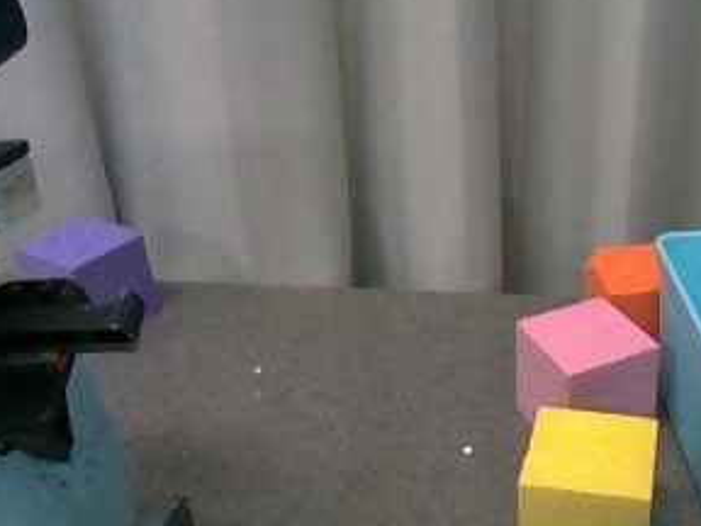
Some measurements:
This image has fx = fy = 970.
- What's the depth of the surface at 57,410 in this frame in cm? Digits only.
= 34.8
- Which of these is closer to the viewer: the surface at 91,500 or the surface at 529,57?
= surface at 91,500
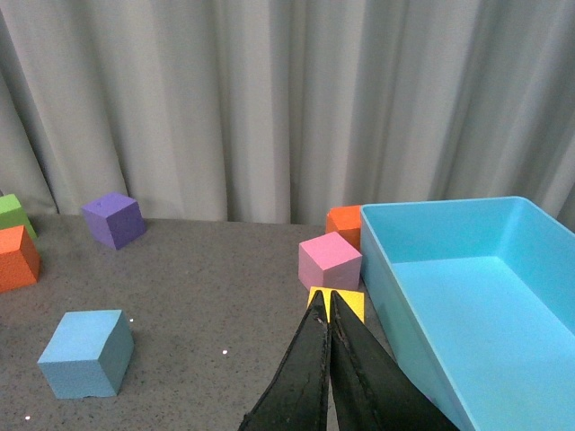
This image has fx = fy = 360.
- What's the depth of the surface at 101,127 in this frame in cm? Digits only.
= 54.3
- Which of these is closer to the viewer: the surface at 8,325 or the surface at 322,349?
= surface at 322,349
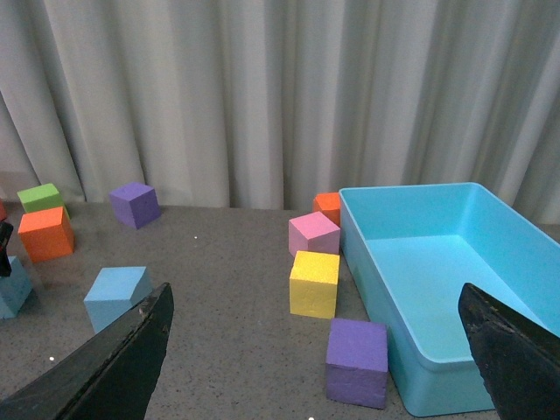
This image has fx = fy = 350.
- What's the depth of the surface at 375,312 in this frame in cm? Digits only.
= 41.5
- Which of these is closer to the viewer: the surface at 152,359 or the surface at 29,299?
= surface at 152,359
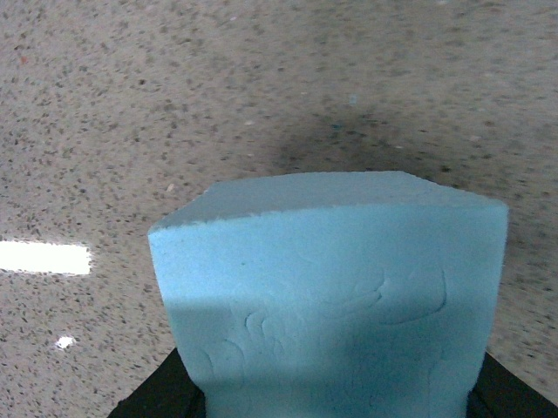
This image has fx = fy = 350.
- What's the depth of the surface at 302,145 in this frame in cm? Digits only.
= 14.5
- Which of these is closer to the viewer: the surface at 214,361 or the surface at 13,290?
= surface at 214,361
